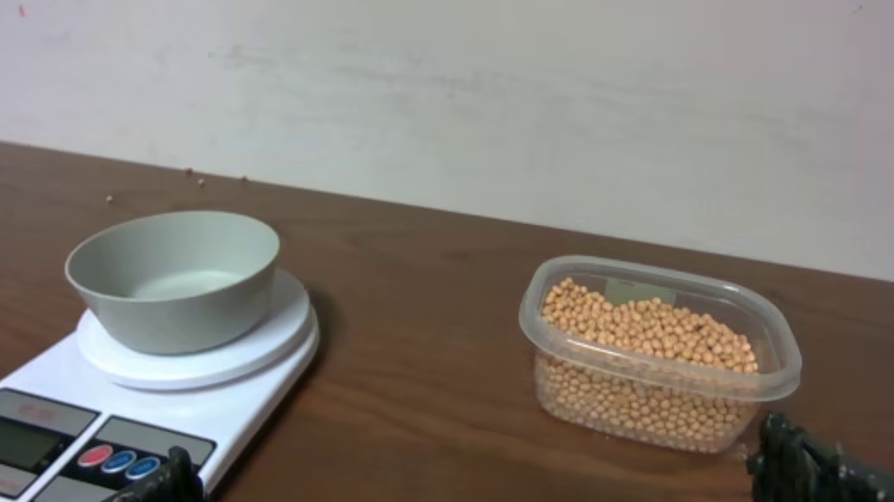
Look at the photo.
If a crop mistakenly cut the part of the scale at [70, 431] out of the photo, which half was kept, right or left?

Right

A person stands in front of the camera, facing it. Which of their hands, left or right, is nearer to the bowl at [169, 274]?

Right

